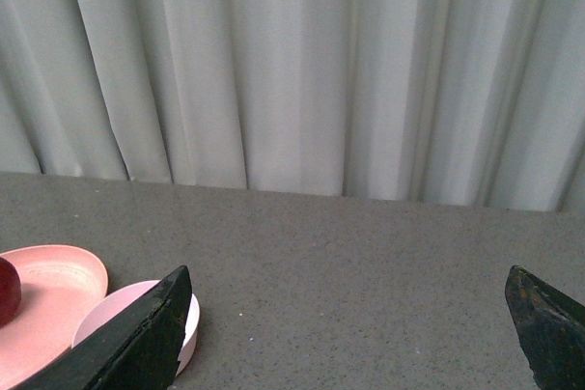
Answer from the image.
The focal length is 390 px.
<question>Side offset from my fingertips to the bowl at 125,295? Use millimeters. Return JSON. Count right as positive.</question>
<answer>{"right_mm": -212}</answer>
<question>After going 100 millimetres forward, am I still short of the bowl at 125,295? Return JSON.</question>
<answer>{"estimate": true}</answer>
